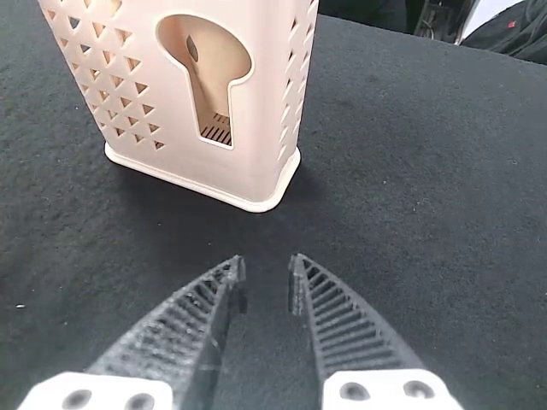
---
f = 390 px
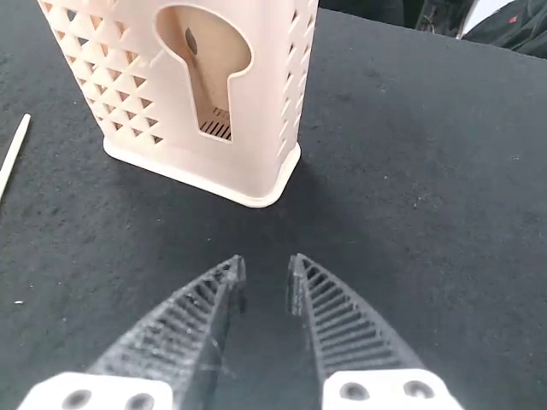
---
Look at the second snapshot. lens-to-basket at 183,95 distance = 8.4 inches.
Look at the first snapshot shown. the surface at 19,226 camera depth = 9.8 inches.
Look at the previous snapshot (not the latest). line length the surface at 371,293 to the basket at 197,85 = 6.3 inches.
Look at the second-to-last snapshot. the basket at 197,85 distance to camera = 8.9 inches.
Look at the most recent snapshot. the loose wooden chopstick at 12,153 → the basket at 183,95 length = 5.9 inches.
